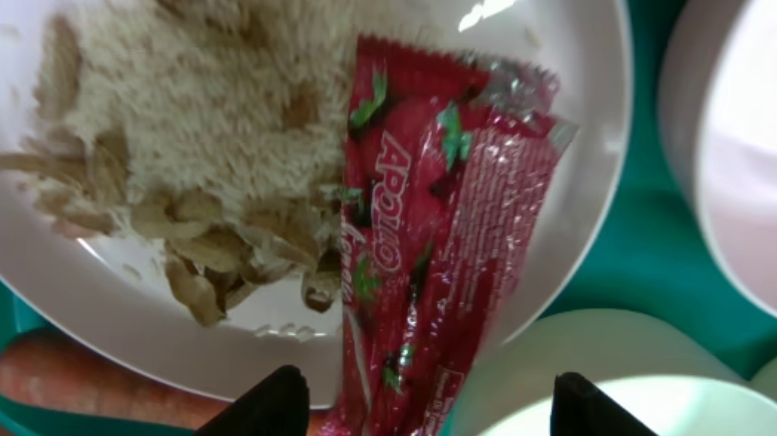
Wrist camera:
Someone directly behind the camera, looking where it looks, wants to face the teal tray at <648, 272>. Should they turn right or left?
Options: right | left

right

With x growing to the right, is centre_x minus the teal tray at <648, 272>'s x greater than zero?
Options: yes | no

no

